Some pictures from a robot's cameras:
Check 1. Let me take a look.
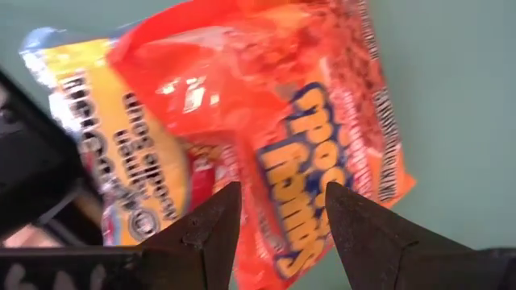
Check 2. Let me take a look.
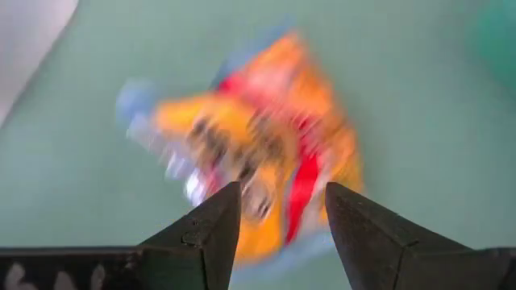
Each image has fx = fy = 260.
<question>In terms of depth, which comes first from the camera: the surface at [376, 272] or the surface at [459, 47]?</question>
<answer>surface at [376, 272]</answer>
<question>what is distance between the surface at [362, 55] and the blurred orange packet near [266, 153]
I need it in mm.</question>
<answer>92</answer>
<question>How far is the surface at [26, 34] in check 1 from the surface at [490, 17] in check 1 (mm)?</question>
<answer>266</answer>
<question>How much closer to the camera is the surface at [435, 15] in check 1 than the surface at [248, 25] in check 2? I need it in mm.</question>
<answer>37</answer>
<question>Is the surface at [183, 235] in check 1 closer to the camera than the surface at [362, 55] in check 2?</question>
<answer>yes</answer>
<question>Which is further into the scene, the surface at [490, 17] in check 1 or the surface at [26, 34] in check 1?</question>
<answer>surface at [26, 34] in check 1</answer>
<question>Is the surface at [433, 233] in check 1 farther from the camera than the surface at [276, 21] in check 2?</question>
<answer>no</answer>
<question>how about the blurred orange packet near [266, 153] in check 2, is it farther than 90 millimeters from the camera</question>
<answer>yes</answer>
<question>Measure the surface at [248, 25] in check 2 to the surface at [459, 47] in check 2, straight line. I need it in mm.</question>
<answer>139</answer>
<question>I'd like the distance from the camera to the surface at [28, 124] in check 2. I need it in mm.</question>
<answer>189</answer>
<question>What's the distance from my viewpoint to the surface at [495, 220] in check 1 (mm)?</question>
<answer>178</answer>
